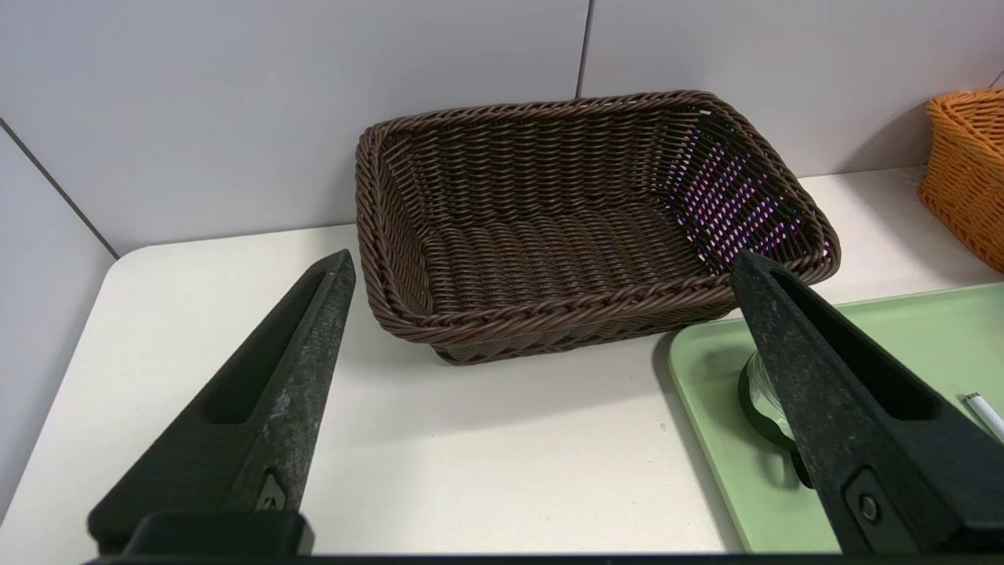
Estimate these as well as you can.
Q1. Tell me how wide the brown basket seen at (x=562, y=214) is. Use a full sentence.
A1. The brown basket seen at (x=562, y=214) measures 0.187 m across.

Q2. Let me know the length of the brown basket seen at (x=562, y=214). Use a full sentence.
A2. The estimate for the length of the brown basket seen at (x=562, y=214) is 0.298 m.

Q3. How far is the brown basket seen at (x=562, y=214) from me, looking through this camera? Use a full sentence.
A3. The camera sees the brown basket seen at (x=562, y=214) at a depth of 0.456 m.

